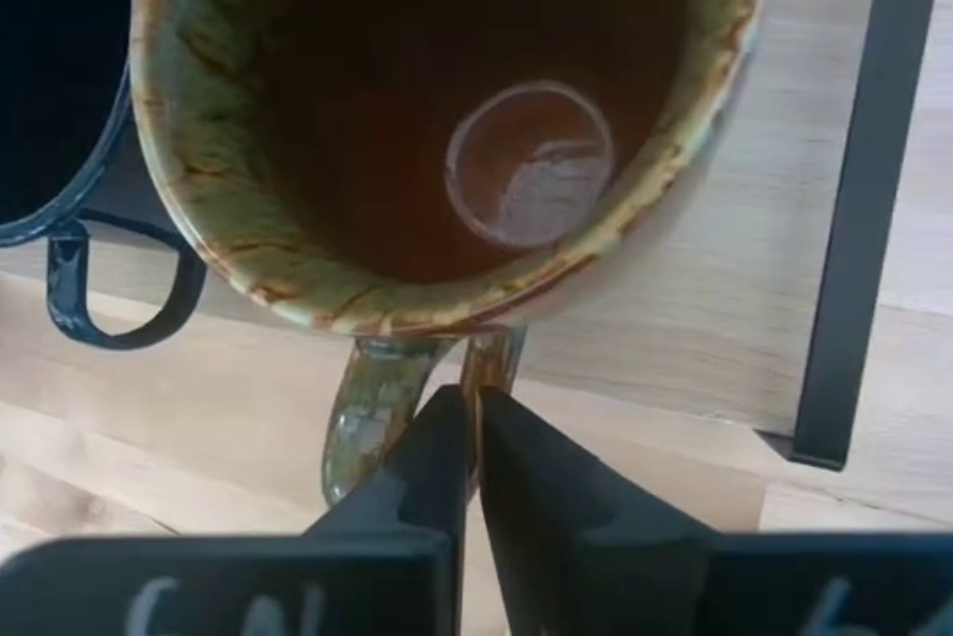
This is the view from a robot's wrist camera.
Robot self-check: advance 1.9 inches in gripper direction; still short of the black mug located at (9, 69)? Yes
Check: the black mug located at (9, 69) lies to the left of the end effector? Yes
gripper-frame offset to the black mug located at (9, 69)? 5.9 inches left; 2.6 inches up; 4.3 inches forward
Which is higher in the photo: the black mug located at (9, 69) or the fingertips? The black mug located at (9, 69)
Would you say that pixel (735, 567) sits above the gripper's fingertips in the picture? No
